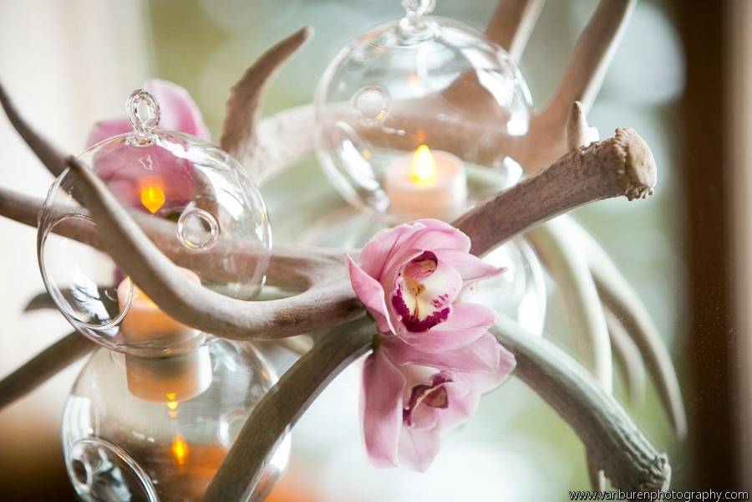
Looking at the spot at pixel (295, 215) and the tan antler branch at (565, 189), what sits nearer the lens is the tan antler branch at (565, 189).
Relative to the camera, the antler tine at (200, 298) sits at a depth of 21.9 inches.
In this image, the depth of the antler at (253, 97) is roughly 28.8 inches.
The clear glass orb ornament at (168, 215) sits 24.0 inches from the camera.
